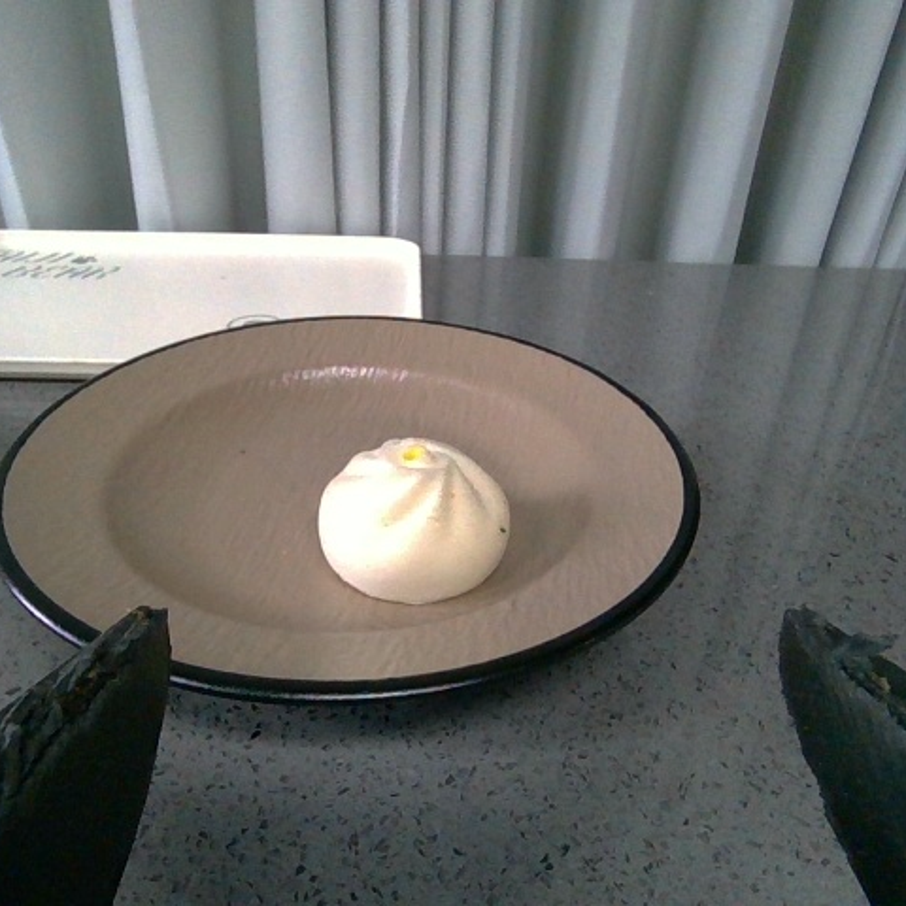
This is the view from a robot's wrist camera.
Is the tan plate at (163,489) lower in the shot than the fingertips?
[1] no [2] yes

1

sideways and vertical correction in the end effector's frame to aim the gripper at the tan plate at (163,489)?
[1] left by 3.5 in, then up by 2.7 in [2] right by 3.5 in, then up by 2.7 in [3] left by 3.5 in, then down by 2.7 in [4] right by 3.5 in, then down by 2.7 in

3

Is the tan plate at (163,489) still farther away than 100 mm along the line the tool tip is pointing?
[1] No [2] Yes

2

